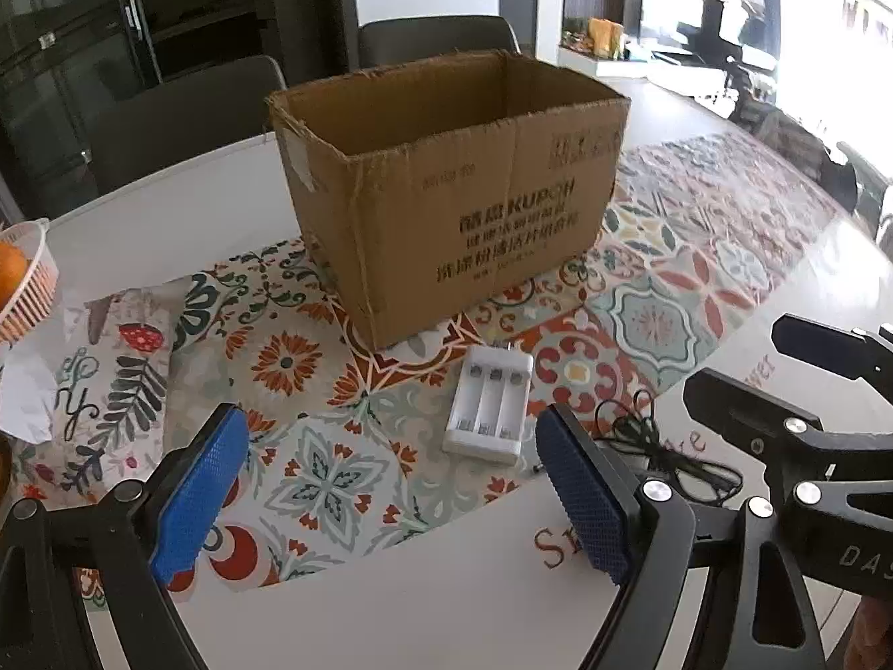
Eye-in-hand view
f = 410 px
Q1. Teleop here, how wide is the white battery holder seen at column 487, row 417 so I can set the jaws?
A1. roughly 4.7 centimeters

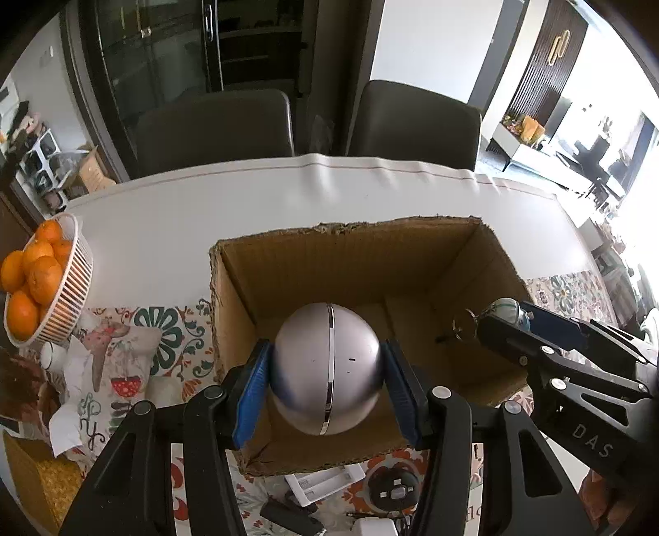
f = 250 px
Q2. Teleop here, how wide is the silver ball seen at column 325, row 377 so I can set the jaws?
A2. roughly 4.7 centimeters

